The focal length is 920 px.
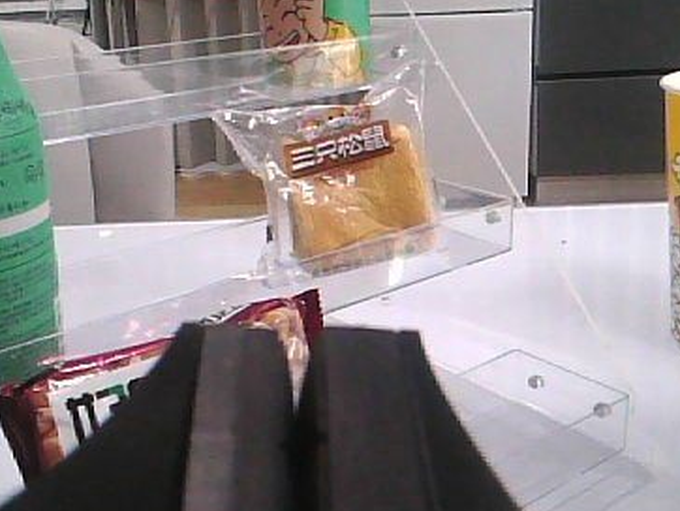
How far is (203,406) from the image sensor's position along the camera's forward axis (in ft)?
0.315

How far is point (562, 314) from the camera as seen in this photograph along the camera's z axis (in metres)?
0.695

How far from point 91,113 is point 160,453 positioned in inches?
14.96

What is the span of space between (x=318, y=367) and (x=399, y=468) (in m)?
0.020

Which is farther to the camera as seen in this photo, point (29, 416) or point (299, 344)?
point (299, 344)

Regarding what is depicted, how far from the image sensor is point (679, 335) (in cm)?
63.9

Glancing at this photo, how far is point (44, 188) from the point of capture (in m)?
0.371

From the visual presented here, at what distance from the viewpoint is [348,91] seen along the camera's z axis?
0.517m

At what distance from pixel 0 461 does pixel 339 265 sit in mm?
227

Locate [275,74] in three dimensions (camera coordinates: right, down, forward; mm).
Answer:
(-36, -101, 507)

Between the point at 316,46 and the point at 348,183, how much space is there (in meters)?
0.085

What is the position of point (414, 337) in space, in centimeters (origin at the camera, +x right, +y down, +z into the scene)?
(0.9, 1.0, 11.4)

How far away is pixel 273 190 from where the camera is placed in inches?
18.55

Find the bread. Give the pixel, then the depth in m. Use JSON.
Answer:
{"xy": [344, 181], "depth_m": 0.484}

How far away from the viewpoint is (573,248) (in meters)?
0.829

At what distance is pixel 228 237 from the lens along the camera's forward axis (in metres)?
0.895

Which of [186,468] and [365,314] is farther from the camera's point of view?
[365,314]

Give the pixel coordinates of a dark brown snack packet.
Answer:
(104, 393)

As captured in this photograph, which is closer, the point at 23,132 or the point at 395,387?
the point at 395,387
